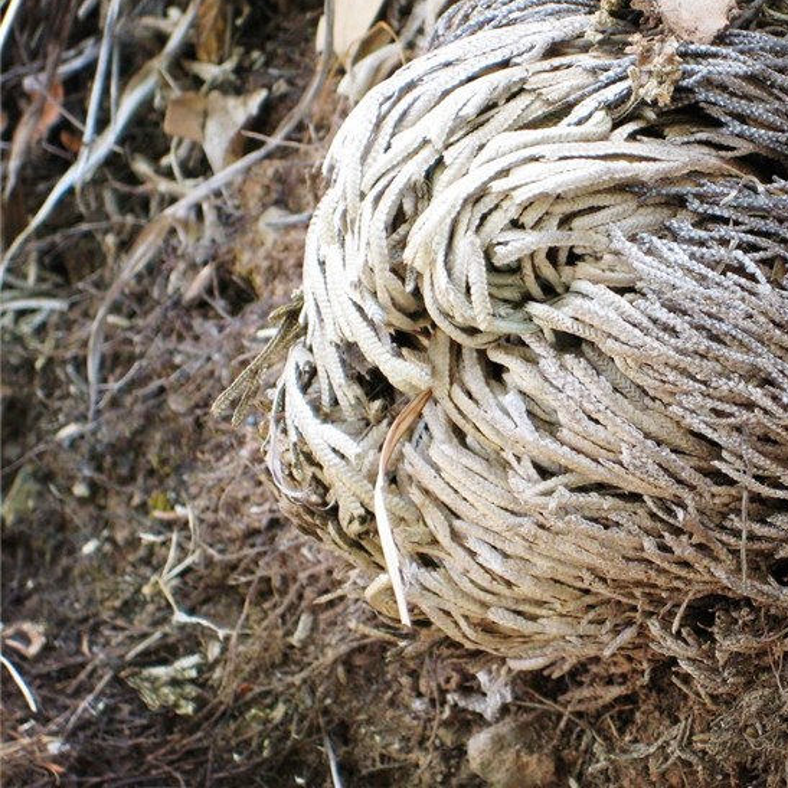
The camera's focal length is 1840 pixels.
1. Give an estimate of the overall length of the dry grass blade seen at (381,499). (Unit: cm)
End to end, the dry grass blade seen at (381,499) spans about 4.7 cm.
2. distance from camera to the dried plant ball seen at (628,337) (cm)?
Relative to the camera, the dried plant ball seen at (628,337) sits at a depth of 37.5 cm.
